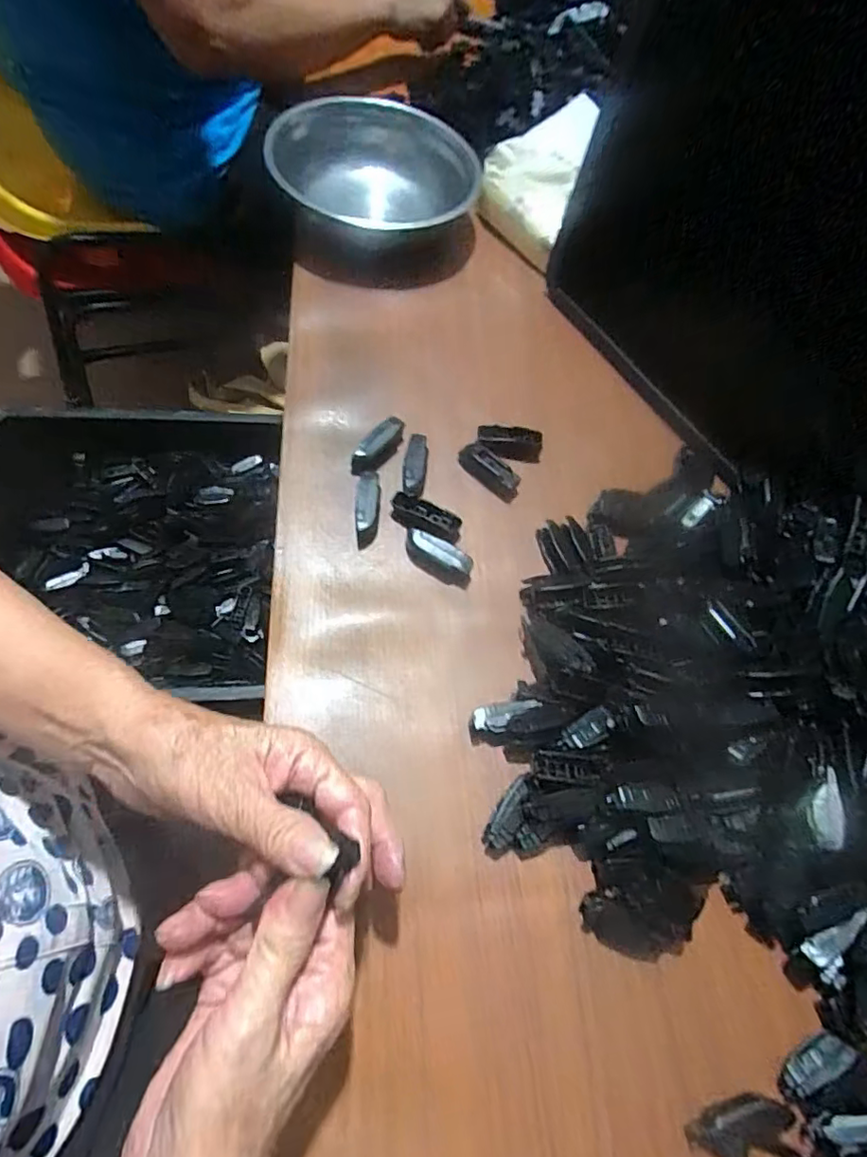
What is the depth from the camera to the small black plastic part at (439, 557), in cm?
42.2
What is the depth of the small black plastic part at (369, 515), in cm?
42.9
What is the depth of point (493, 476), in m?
0.454
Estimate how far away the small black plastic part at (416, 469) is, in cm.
44.9
